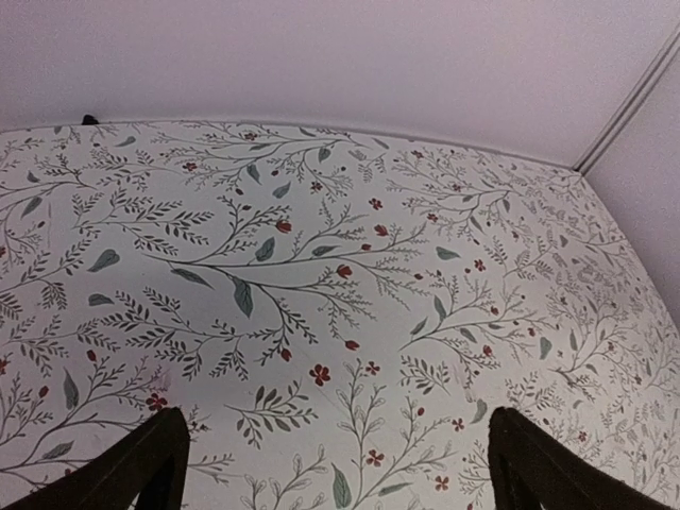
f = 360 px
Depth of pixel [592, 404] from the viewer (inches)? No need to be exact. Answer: 13
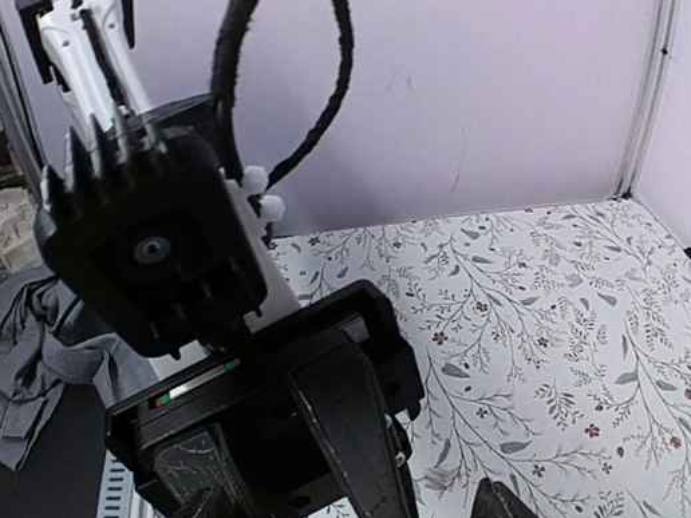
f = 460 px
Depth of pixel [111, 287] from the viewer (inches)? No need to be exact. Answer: 3
